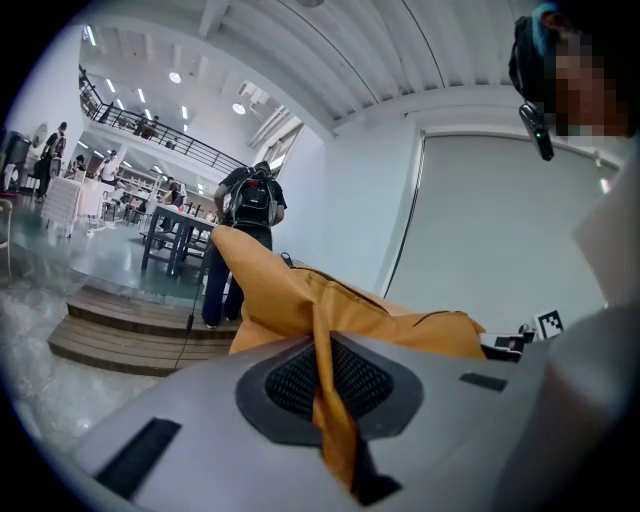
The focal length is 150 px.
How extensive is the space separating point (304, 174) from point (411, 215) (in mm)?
1463

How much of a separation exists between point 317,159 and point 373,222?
134.4cm

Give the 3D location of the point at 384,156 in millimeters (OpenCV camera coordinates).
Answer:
(524, -861, 1093)

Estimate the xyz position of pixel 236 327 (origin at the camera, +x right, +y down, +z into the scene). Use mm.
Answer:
(-841, 685, 1280)

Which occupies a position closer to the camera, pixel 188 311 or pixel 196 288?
pixel 188 311

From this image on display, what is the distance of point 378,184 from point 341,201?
352 millimetres

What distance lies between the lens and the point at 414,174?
1.03 metres

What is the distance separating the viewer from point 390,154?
105.5 cm

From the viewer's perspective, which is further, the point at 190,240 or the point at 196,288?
the point at 190,240

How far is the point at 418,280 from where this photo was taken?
939mm

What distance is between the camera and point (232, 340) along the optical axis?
3.892 feet

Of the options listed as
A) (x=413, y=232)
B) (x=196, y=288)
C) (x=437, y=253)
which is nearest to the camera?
(x=437, y=253)

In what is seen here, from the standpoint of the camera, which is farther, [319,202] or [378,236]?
[319,202]

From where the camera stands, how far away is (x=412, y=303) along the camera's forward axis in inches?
36.45

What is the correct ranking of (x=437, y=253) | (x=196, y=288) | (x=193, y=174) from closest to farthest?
(x=437, y=253)
(x=196, y=288)
(x=193, y=174)

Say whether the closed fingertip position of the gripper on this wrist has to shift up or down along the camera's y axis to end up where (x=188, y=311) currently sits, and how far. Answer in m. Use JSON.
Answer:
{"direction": "down", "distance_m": 0.455}

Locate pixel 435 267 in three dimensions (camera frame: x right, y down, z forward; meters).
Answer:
(0.760, 0.068, 0.882)

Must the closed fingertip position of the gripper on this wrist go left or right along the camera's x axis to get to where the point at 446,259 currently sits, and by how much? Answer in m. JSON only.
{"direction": "right", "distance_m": 0.815}

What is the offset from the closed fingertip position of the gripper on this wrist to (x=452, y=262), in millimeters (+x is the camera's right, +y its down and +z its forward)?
(841, -20, 702)

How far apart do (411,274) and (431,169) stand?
90.1cm

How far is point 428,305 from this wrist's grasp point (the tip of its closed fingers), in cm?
104.8

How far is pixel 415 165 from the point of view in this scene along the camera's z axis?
101.9cm

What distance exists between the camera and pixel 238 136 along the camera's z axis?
453.9cm

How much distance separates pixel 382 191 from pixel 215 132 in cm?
676.1

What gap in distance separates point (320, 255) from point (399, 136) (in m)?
1.28

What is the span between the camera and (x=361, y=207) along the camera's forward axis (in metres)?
1.13

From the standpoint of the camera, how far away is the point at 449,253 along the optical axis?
2.740ft
